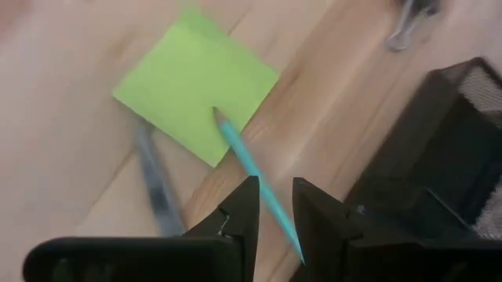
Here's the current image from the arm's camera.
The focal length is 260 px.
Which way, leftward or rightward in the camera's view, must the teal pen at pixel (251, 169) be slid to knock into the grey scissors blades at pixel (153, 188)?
leftward
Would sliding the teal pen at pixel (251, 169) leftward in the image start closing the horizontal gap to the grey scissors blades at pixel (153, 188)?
yes
